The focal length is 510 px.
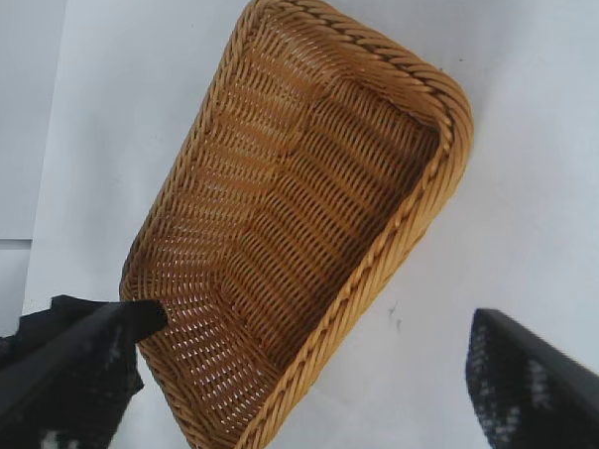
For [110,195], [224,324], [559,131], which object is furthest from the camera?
[110,195]

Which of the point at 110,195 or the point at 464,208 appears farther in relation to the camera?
the point at 110,195

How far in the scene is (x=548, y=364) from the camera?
9.3cm

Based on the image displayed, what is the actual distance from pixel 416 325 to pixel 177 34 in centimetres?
35.5

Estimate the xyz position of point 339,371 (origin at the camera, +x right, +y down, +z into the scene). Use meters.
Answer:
(0.028, 0.103, 0.359)

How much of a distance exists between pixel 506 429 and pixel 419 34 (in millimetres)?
279

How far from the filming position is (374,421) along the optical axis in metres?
0.339

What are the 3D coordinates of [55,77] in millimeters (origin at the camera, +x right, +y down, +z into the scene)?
(-310, -186, 646)

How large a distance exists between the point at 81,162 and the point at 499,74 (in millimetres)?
482

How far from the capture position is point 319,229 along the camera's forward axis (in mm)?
364

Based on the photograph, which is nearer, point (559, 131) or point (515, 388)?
point (515, 388)

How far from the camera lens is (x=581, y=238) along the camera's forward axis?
0.266 meters

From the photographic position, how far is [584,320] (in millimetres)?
264

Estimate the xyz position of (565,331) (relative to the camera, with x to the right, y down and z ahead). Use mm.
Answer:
(139, 56, 268)

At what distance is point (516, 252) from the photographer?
0.284 meters

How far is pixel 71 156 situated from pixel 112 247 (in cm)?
14.5

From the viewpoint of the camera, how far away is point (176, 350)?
1.207ft

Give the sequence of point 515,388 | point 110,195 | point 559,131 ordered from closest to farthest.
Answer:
point 515,388 < point 559,131 < point 110,195

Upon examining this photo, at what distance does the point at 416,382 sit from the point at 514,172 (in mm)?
141

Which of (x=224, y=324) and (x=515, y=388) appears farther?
(x=224, y=324)

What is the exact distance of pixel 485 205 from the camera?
11.57 inches

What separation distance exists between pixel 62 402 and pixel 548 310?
0.833 ft

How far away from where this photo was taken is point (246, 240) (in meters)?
0.412
